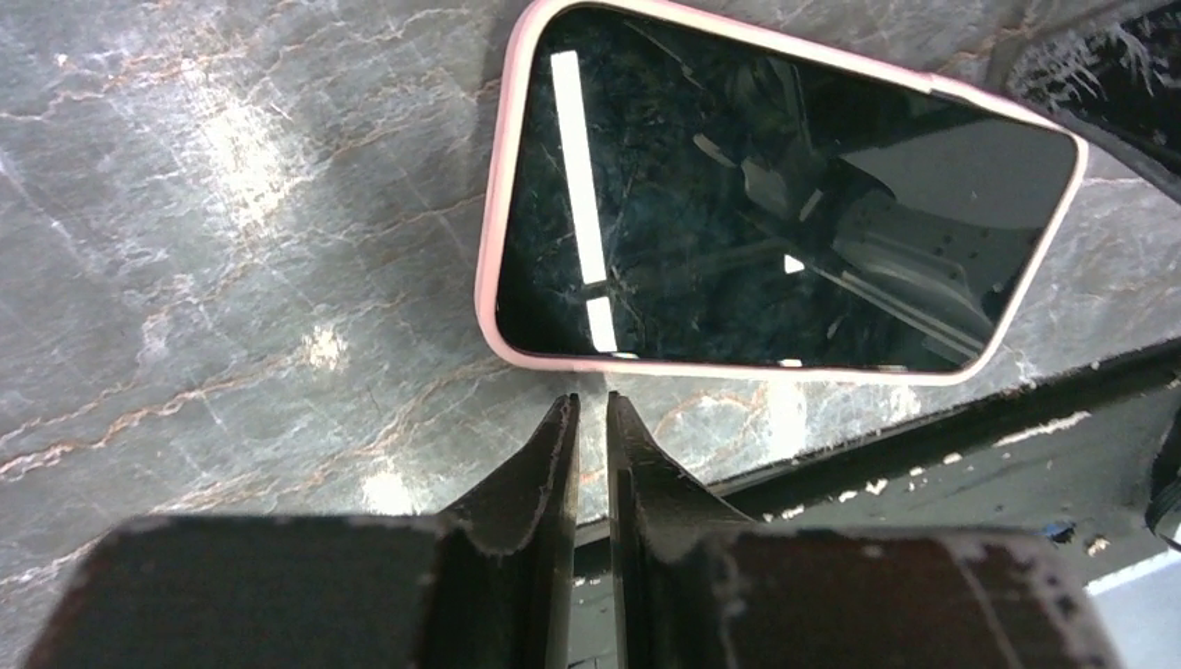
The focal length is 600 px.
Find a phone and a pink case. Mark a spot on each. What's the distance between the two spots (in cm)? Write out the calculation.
Phone: at (776, 205), depth ≈ 14.1 cm
Pink case: at (493, 219), depth ≈ 12.2 cm
Offset in the image plane ≈ 6.3 cm
Depth offset = 14.1 − 12.2 = 1.9 cm
Distance = √(offset in the image plane² + depth offset²) = √(6.3² + 1.9²) = 6.6 cm
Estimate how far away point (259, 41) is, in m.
0.102
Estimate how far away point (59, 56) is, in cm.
9.5
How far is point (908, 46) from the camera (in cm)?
13.8
